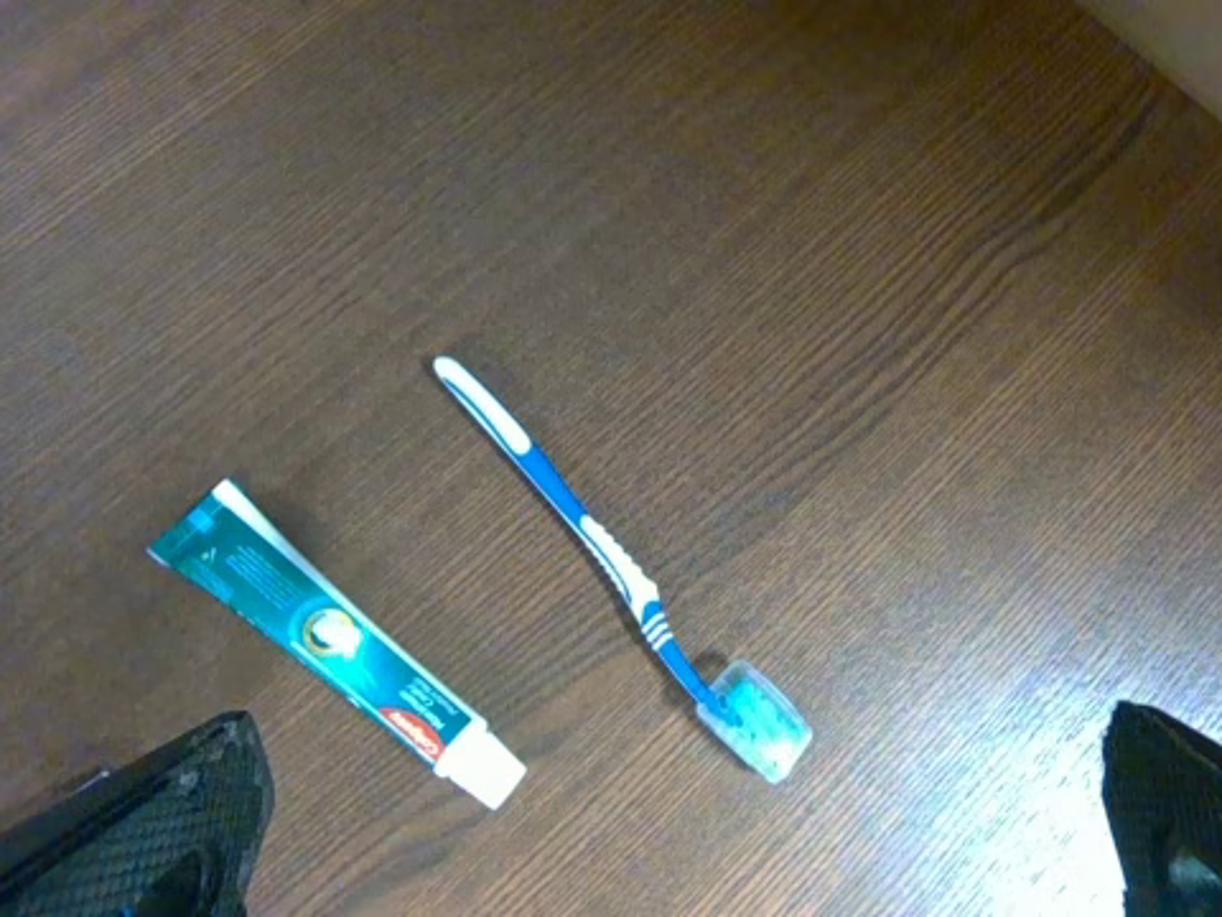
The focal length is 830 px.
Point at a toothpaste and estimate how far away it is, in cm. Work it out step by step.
Pixel: (225, 546)
Edge pixels: (187, 515), (523, 772)
Apparent span = √((523 - 187)² + (772 - 515)²) = 423 px
Actual span ≈ 14.4 cm
Depth = focal length × actual span / apparent span = 830 × 14.4 / 423 = 28.3 cm
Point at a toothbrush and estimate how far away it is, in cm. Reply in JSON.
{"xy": [747, 711], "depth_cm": 27.1}
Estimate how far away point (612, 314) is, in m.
0.319
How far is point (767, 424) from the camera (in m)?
0.312
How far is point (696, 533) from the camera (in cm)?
29.9
